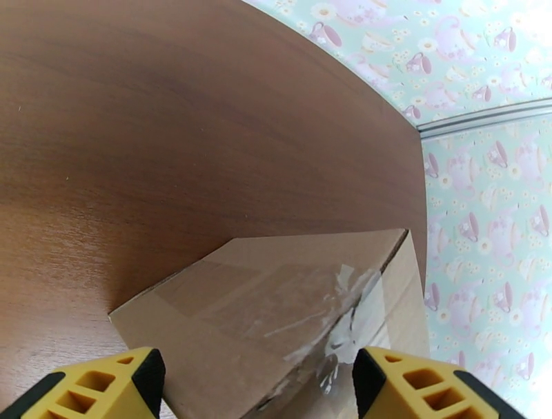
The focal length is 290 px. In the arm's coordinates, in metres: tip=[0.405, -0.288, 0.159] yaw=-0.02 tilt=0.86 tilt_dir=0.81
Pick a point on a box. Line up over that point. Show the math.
Box: pixel (259, 329)
Going straight down, the gripper lands at: (265, 357)
Gap right in the picture ~ 0.011 m, after correcting for the viewing angle (in raw pixels, the point is left of the landing spot)
Gap up in the picture ~ 0.004 m
Picture right, in the arm's axes = (cos(yaw), sin(yaw)) = (cos(-0.02), sin(-0.02)) = (1.000, -0.020)
Picture up, in the arm's axes = (-sin(yaw), cos(yaw)) = (0.020, 1.000)
Move = gap right * picture right + gap up * picture up = 0.011 * (1.000, -0.020) + 0.004 * (0.020, 1.000) = (0.011, 0.004) m
Goal = tip + move = (0.405, -0.288) + (0.011, 0.004) = (0.416, -0.284) m
Length of the move = sqrt(0.011**2 + 0.004**2) = 0.012 m
Lined up already (within 0.02 m)? 0.012 < 0.02, so yes
